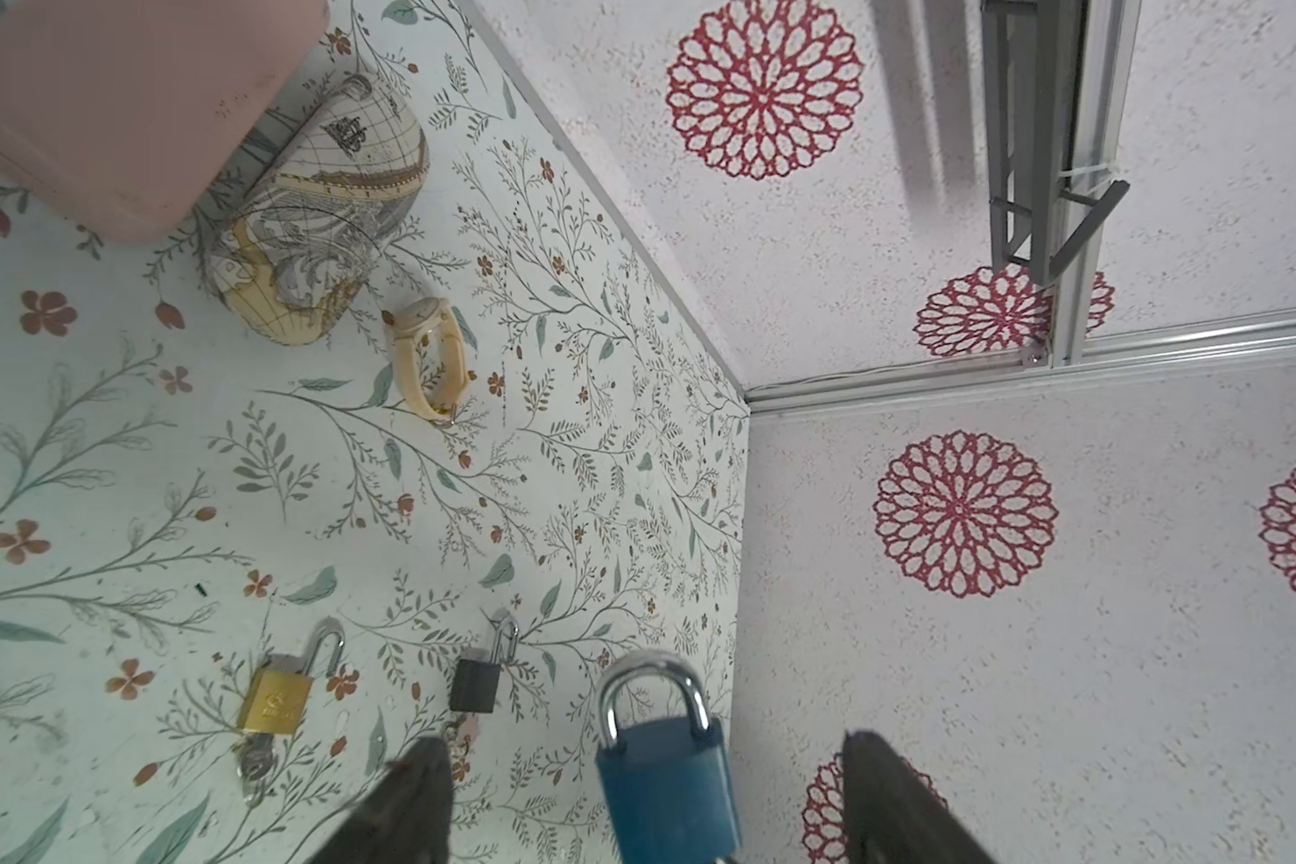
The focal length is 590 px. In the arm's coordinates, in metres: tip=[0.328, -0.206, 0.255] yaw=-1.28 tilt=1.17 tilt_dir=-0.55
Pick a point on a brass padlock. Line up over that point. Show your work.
Brass padlock: pixel (282, 695)
Spot straight below the gripper: (43, 653)
Error right in the image ≈ 0.083 m
Error up in the image ≈ -0.027 m
Image right, in the arm's axes = (cos(yaw), sin(yaw)) = (cos(-1.28), sin(-1.28)) = (0.287, -0.958)
Image up, in the arm's axes = (-sin(yaw), cos(yaw)) = (0.958, 0.287)
Move = error right × image right + error up × image up = 0.083 × (0.287, -0.958) + (-0.027) × (0.958, 0.287) = (-0.002, -0.087) m
Goal = tip + move = (0.328, -0.206) + (-0.002, -0.087) = (0.326, -0.293) m
Distance to move = √((-0.002)² + (-0.087)²) = 0.087 m
Lined up before moving (within 0.02 m)? 0.087 ≥ 0.02, so no
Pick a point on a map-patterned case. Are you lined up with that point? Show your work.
Map-patterned case: pixel (319, 218)
Spot straight below the gripper: (43, 653)
Error right in the image ≈ 0.060 m
Error up in the image ≈ 0.182 m
Image right, in the arm's axes = (cos(yaw), sin(yaw)) = (cos(-1.28), sin(-1.28)) = (0.287, -0.958)
Image up, in the arm's axes = (-sin(yaw), cos(yaw)) = (0.958, 0.287)
Move = error right × image right + error up × image up = 0.060 × (0.287, -0.958) + 0.182 × (0.958, 0.287) = (0.192, -0.005) m
Goal = tip + move = (0.328, -0.206) + (0.192, -0.005) = (0.520, -0.211) m
Distance to move = √(0.192² + (-0.005)²) = 0.192 m
Lined up (within 0.02 m)? 0.192 ≥ 0.02, so no
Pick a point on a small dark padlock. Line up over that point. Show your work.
Small dark padlock: pixel (474, 682)
Spot straight below the gripper: (43, 653)
Error right in the image ≈ 0.203 m
Error up in the image ≈ -0.041 m
Image right, in the arm's axes = (cos(yaw), sin(yaw)) = (cos(-1.28), sin(-1.28)) = (0.287, -0.958)
Image up, in the arm's axes = (-sin(yaw), cos(yaw)) = (0.958, 0.287)
Move = error right × image right + error up × image up = 0.203 × (0.287, -0.958) + (-0.041) × (0.958, 0.287) = (0.019, -0.206) m
Goal = tip + move = (0.328, -0.206) + (0.019, -0.206) = (0.347, -0.412) m
Distance to move = √(0.019² + (-0.206)²) = 0.207 m
Lined up before moving (within 0.02 m)? 0.207 ≥ 0.02, so no
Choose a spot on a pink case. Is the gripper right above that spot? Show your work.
Pink case: pixel (136, 63)
Spot straight below the gripper: (43, 653)
Error right in the image ≈ -0.012 m (as if seen from straight overhead; perspective puts the point's pixel right of the landing spot)
Error up in the image ≈ 0.209 m
Image right, in the arm's axes = (cos(yaw), sin(yaw)) = (cos(-1.28), sin(-1.28)) = (0.287, -0.958)
Image up, in the arm's axes = (-sin(yaw), cos(yaw)) = (0.958, 0.287)
Move = error right × image right + error up × image up = -0.012 × (0.287, -0.958) + 0.209 × (0.958, 0.287) = (0.197, 0.071) m
Goal = tip + move = (0.328, -0.206) + (0.197, 0.071) = (0.525, -0.135) m
Distance to move = √(0.197² + 0.071²) = 0.209 m
Lined up (within 0.02 m)? 0.209 ≥ 0.02, so no
